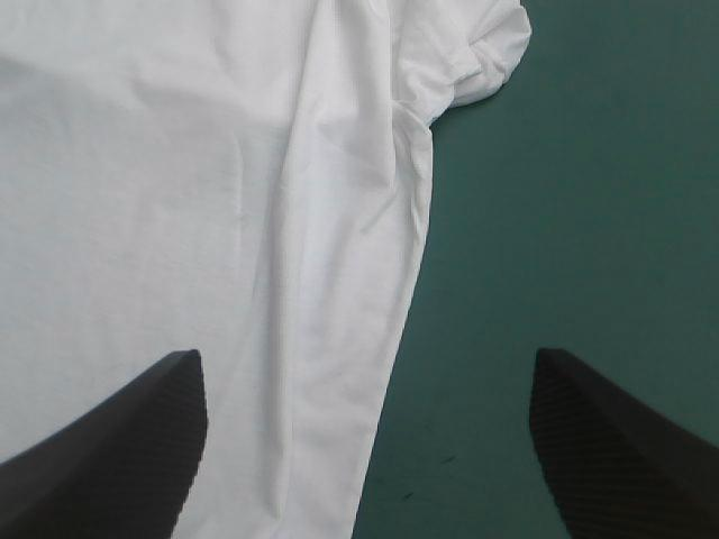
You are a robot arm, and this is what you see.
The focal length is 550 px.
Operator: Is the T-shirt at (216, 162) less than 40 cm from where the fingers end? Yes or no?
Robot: yes
